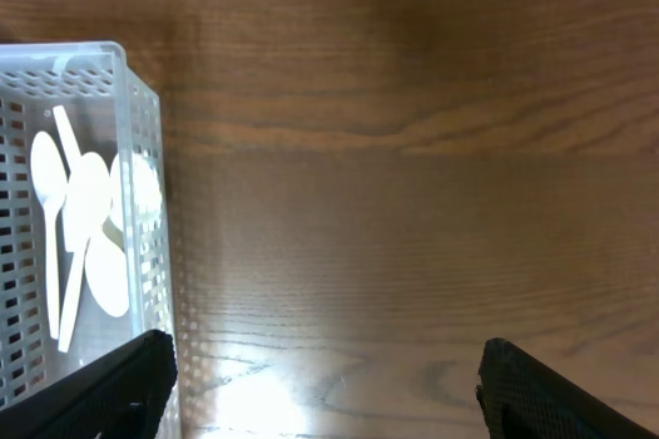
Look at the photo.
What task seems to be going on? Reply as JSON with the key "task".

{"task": "moving white plastic spoons into or out of a basket"}

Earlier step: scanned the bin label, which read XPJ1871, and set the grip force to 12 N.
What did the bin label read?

The bin label read XPJ1871.

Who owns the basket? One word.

Unknown

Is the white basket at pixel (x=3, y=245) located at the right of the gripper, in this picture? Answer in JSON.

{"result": false}

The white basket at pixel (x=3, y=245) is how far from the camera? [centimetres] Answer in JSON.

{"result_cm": 29.6}

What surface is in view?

A brown wood-grain surface

